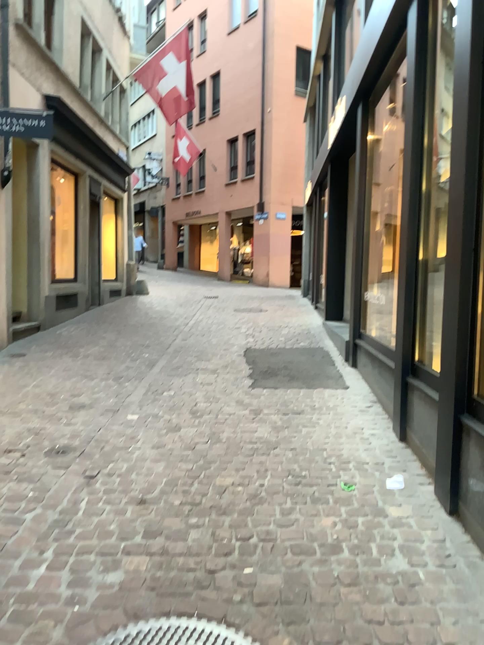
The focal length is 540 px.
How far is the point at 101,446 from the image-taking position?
361 centimetres

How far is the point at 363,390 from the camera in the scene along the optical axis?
4.93m

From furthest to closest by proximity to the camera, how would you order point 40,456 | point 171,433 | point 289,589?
1. point 171,433
2. point 40,456
3. point 289,589

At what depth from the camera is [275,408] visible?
4.43 meters

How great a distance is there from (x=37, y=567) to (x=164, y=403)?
239 cm

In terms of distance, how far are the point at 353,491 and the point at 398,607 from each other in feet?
3.14

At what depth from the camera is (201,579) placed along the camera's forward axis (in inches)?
84.8

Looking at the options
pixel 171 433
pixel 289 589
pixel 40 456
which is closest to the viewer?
pixel 289 589

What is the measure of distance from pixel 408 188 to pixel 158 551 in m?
2.56

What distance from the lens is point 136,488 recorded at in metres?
2.97

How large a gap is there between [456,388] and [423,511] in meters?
0.68

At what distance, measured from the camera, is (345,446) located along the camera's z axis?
3578 mm

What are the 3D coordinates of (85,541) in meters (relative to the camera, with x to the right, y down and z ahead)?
(-0.71, 1.03, 2.44)

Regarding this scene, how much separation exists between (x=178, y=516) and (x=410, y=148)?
103 inches

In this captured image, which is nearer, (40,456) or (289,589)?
(289,589)

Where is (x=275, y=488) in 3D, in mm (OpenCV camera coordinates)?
(186, 957, 2957)

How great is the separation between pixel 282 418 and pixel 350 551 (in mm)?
1866

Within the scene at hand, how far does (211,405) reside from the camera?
453 centimetres

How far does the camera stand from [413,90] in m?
3.46

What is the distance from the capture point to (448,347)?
2523 millimetres

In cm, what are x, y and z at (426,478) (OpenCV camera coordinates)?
(106, 94, 307)

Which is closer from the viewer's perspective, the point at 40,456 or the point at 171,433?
the point at 40,456
